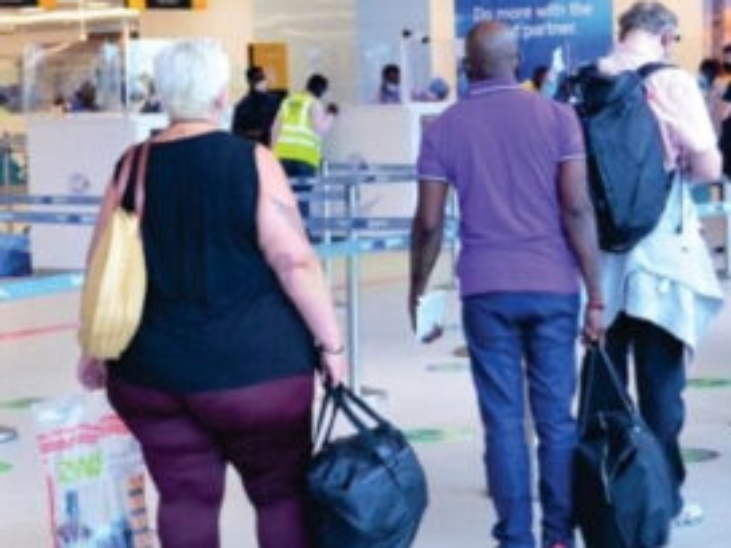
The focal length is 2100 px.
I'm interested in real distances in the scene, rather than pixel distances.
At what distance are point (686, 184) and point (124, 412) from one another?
2272 millimetres

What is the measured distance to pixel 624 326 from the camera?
661cm

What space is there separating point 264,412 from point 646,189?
175 centimetres

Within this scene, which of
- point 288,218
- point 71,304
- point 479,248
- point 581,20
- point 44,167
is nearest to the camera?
point 288,218

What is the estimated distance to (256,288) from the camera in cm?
502

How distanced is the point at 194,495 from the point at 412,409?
4.17m

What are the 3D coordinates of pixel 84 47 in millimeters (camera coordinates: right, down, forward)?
(-2298, -1859, 17079)

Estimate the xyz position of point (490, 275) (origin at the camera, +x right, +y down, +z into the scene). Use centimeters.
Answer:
(35, 0, 590)

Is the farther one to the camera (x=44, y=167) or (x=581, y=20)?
(x=581, y=20)

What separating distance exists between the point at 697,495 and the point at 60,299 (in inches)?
325

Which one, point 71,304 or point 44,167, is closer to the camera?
point 71,304

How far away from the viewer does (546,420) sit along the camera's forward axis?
238 inches

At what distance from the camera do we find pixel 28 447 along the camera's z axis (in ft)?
28.6

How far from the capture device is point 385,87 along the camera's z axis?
18.6m

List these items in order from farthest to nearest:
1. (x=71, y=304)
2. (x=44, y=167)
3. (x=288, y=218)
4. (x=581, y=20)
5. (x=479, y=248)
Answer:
1. (x=581, y=20)
2. (x=44, y=167)
3. (x=71, y=304)
4. (x=479, y=248)
5. (x=288, y=218)

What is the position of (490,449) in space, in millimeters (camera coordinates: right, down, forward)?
(359, 507, 6067)

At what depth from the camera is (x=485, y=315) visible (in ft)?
19.6

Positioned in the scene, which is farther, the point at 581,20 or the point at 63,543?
the point at 581,20

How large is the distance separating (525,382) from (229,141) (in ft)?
5.37

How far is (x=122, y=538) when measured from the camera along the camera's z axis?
5.49 metres

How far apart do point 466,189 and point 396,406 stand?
358 cm

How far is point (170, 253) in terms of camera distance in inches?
197

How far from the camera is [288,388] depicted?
200 inches
